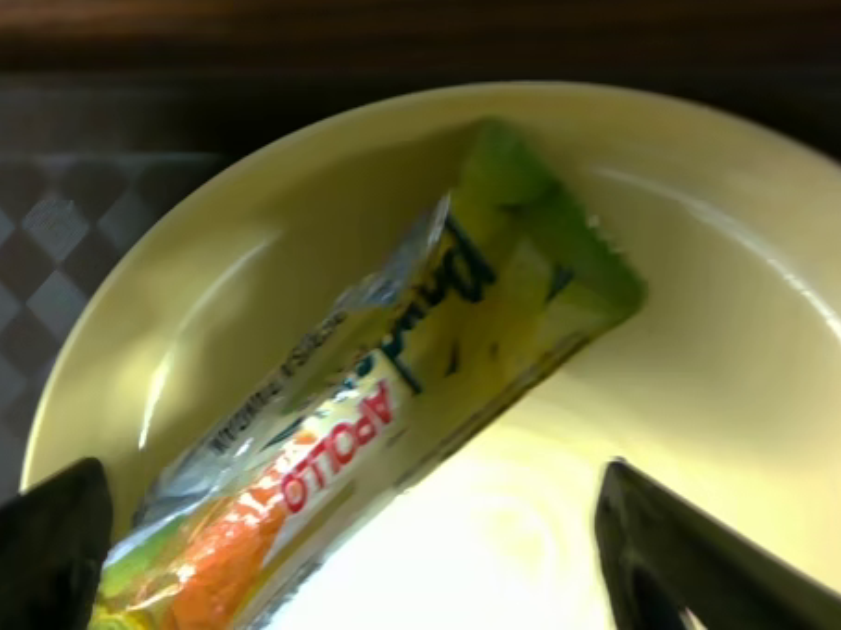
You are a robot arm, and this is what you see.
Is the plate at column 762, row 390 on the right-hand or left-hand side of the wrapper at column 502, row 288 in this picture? Right.
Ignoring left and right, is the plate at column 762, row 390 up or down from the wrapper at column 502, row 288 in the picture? Down.
